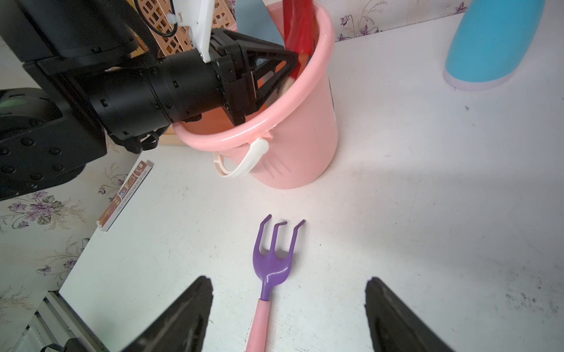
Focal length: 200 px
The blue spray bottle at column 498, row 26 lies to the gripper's right.
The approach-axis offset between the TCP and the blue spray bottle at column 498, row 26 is 23.2 centimeters.
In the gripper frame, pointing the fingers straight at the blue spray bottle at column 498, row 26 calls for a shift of 26.0 centimeters to the right and 13.2 centimeters up.
